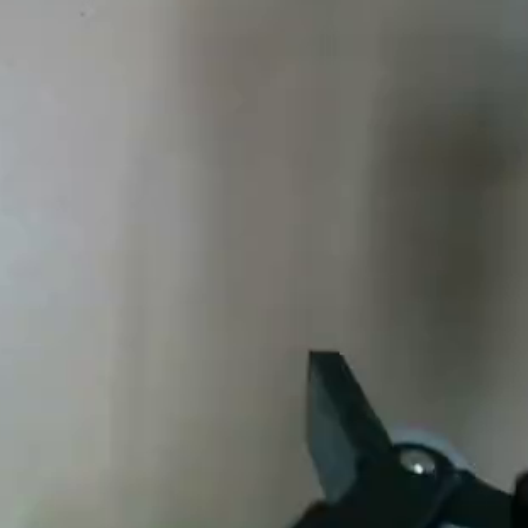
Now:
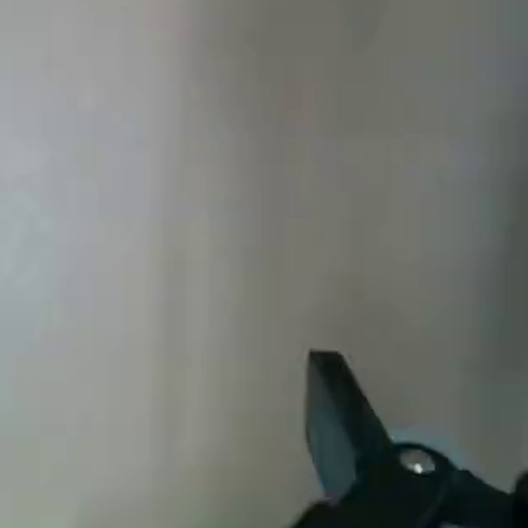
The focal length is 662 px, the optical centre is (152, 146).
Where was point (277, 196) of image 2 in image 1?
[226, 196]
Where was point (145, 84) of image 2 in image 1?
[100, 86]
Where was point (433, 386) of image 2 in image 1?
[376, 383]
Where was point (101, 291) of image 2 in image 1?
[54, 287]
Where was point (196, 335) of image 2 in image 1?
[147, 332]
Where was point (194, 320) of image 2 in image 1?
[145, 317]
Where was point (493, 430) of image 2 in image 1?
[433, 427]
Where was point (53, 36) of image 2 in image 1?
[12, 38]
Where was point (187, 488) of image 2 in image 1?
[138, 485]
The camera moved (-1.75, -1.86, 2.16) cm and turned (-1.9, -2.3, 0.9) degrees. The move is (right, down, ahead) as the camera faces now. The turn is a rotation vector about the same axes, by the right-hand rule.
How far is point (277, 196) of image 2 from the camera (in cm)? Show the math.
Match in image 1: (226, 196)
Lens distortion: small
Without the rotation = (226, 196) rotated by (1.9, 2.3, -0.9) degrees = (253, 173)
Disparity in x = 253 - 277 = -24 px
Pixels from centre = 253 - 152 = 101 px
Depth = (focal length * move right - pixels from centre * move ahead) / disparity = (662 * (-1.75) - 101 * 2.16) / (-24) = (-1158.5 - 218.16) / (-24) = -1376.66 / (-24) = 57.4 cm
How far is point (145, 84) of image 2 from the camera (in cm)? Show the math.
Match in image 1: (100, 86)
Lens distortion: small
Without the rotation = (100, 86) rotated by (1.9, 2.3, -0.9) degrees = (125, 65)
Disparity in x = 125 - 145 = -20 px
Pixels from centre = 125 - 152 = -27 px
Depth = (focal length * move right - pixels from centre * move ahead) / disparity = (662 * (-1.75) - (-27) * 2.16) / (-20) = (-1158.5 - (-58.32)) / (-20) = -1100.18 / (-20) = 55.0 cm
